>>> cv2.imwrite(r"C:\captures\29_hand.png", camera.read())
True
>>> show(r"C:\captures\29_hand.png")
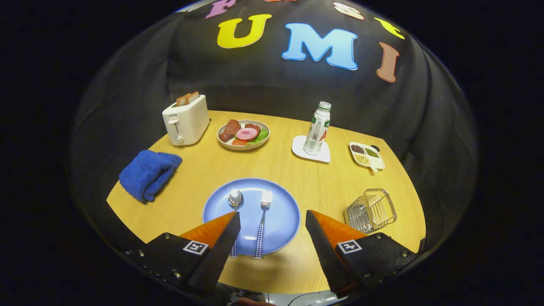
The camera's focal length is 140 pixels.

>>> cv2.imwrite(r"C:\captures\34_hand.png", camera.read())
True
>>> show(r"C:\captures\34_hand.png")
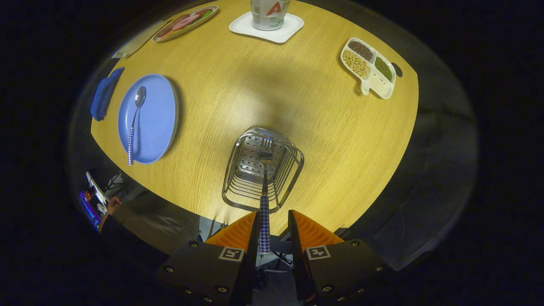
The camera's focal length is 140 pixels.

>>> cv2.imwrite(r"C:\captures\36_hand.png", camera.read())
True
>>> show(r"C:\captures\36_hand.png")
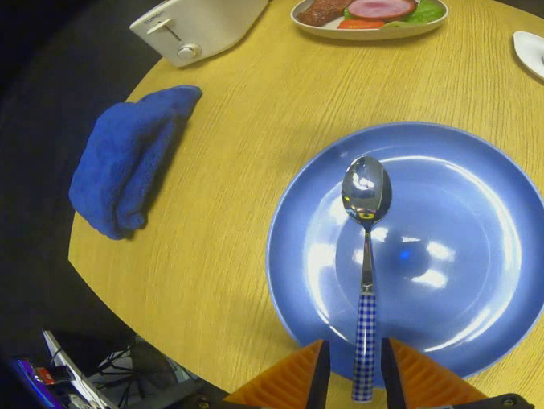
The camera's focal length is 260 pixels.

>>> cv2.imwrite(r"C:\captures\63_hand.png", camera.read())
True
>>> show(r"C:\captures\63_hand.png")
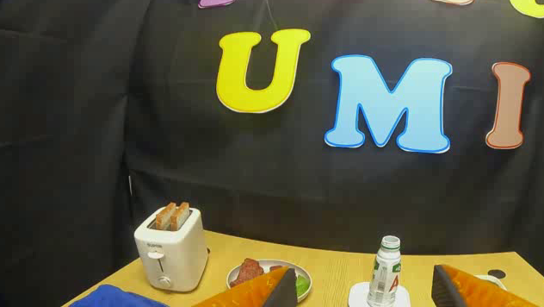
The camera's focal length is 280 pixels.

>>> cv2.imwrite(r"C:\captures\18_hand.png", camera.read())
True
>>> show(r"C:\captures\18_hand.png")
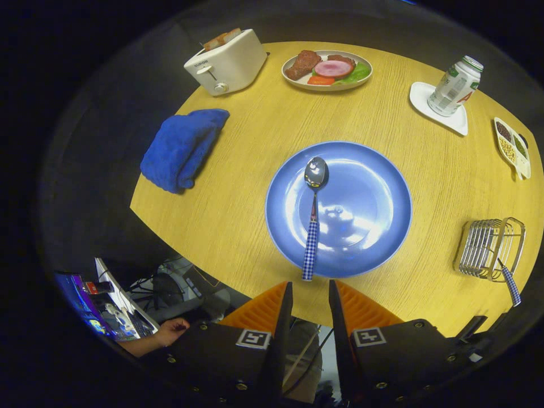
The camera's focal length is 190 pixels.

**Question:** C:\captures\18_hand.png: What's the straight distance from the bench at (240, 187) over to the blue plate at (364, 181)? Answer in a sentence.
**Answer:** The vector from the bench at (240, 187) to the blue plate at (364, 181) has a length of 20.6 centimeters.

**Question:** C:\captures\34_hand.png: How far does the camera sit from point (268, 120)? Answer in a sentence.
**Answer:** In camera coordinates, point (268, 120) has a depth of 23.2 centimeters.

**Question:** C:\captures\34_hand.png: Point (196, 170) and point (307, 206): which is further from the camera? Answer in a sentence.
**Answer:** Given point (196, 170) and point (307, 206), the farther one from the lens is point (307, 206).

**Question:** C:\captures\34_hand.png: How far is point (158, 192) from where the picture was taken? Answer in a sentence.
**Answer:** From the lens, point (158, 192) is about 25.8 centimeters away.

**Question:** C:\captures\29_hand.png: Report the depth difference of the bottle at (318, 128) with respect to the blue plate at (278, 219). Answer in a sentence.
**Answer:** From the camera, the bottle at (318, 128) is more distant than the blue plate at (278, 219) by 13.6 centimeters.

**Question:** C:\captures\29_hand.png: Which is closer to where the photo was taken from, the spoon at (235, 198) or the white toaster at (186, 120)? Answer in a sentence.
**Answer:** Of the spoon at (235, 198) and the white toaster at (186, 120), the one in front from the camera's view is the spoon.

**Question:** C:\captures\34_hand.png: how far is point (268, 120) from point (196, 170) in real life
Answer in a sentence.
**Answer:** A straight line from point (196, 170) to point (268, 120) would be 18.1 centimeters long.

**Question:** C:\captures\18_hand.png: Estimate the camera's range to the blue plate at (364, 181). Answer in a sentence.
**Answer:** The range from the camera to the blue plate at (364, 181) is 24.7 centimeters.

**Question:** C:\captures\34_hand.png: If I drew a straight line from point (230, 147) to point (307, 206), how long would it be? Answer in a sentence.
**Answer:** The segment joining point (230, 147) and point (307, 206) has a length of 23.0 centimeters.

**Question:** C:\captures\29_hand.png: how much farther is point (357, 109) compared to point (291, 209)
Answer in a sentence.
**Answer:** The difference in camera distance, point (357, 109) minus point (291, 209), is 30.3 centimeters.

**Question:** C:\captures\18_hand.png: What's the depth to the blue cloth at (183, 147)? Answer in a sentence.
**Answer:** The range from the camera to the blue cloth at (183, 147) is 29.7 centimeters.

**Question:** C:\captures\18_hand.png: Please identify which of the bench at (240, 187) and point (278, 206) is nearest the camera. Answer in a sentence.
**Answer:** Of the two, the bench at (240, 187) and point (278, 206), the one nearest the camera is point (278, 206).

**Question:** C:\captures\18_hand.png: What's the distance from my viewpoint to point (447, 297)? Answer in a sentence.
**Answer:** By my estimate, point (447, 297) is 16.3 centimeters from the camera.

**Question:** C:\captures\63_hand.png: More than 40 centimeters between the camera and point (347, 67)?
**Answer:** yes

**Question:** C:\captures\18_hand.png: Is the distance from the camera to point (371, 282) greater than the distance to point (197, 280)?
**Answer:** no

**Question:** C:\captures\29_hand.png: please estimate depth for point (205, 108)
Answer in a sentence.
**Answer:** Measured from the camera, point (205, 108) is 51.4 centimeters away.

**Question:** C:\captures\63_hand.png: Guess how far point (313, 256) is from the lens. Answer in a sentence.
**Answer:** The distance between the camera and point (313, 256) comes out to 79.1 centimeters.

